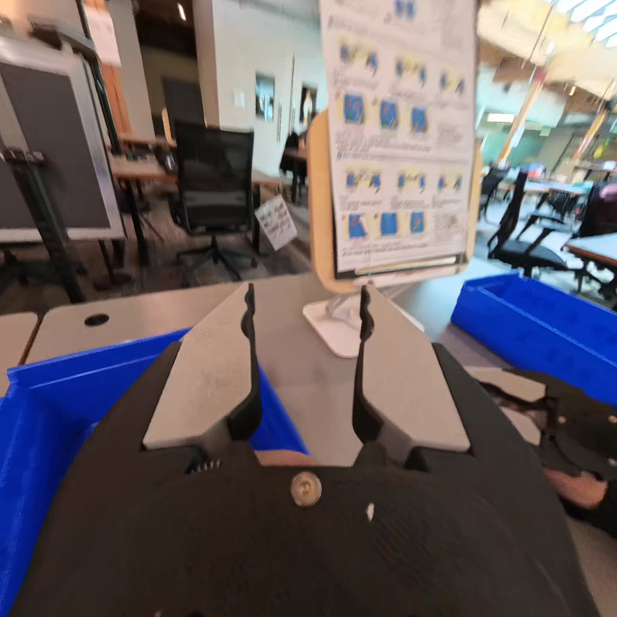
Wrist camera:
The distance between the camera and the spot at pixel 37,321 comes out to 429 mm.
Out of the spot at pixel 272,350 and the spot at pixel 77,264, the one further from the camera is the spot at pixel 77,264.
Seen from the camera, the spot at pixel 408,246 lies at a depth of 407 mm.
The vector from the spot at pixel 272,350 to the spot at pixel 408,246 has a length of 279 mm.
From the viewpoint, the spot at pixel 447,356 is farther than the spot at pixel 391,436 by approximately 21 mm.
